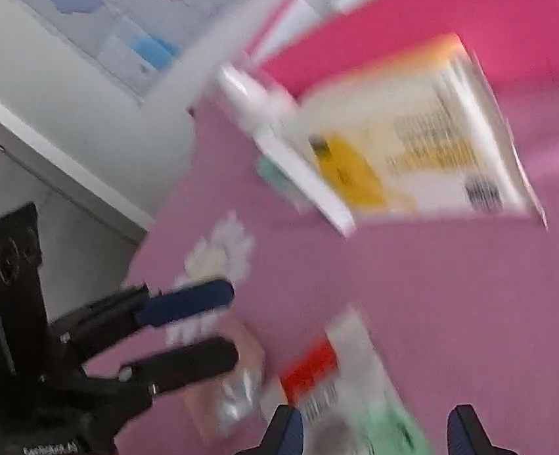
Q: Roughly how far is the surface at x=182, y=12 from the surface at x=538, y=121 in the actual scene? No need to be exact.
A: Estimated: 0.59m.
Q: what is distance of the surface at x=538, y=121 to the camera
No need to be exact.
A: 0.18m or so.
Q: Is the surface at x=182, y=12 nearer to the camera than the surface at x=69, y=305, or the other way round?
A: Closer: the surface at x=182, y=12
Q: Let me know how far beyond the surface at x=278, y=146 the surface at x=312, y=66 sits along the viewing direction. No need to be exact.
A: 0.06m, approximately.
Q: How far does the surface at x=299, y=7 lie from the point of view of this shot? No need to be exact.
A: The surface at x=299, y=7 sits about 0.42m away.
